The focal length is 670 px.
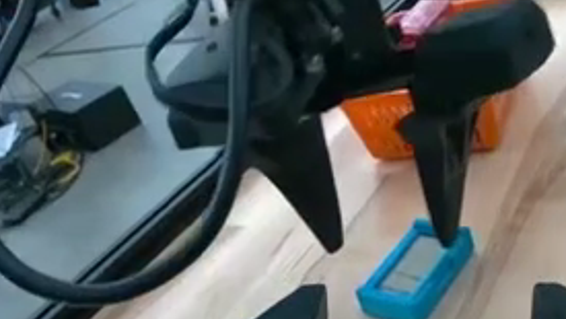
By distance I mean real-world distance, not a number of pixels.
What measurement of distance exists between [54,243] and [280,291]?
2.342 meters

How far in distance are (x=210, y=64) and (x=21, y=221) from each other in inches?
111.45

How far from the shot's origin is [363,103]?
43.6 centimetres

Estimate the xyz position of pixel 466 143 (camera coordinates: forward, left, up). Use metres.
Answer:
(0.303, -0.086, 0.008)

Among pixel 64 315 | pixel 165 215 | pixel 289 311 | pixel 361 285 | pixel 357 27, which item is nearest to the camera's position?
pixel 289 311

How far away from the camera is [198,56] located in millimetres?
265

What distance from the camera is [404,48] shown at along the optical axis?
0.963ft

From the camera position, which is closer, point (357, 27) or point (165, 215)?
point (357, 27)

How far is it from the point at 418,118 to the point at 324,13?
0.191 ft

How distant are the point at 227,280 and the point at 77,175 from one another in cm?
280.7

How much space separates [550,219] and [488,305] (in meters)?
0.070

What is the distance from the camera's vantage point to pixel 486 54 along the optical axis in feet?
0.799

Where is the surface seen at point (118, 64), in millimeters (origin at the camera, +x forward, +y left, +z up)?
(4178, 962, 560)

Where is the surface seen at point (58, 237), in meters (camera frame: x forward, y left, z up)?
(2.601, 0.822, -0.295)

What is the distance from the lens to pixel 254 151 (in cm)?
33.0

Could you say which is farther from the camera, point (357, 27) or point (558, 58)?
point (558, 58)

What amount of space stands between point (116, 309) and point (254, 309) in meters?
0.104

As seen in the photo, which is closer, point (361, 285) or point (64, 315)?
point (361, 285)

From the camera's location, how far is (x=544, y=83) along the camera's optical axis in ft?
1.575

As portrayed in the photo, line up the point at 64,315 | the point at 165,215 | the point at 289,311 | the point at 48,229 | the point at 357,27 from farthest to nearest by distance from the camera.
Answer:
the point at 48,229
the point at 165,215
the point at 64,315
the point at 357,27
the point at 289,311

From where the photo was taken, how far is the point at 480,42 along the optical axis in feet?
0.799

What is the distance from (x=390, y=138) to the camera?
0.451m

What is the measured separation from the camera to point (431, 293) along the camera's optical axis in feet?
1.048
